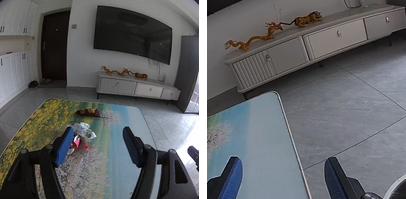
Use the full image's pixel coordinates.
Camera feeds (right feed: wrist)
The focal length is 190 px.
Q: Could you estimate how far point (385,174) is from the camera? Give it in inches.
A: That's 28.0 inches.
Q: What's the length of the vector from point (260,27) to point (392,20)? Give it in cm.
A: Looks like 129.1 centimeters.
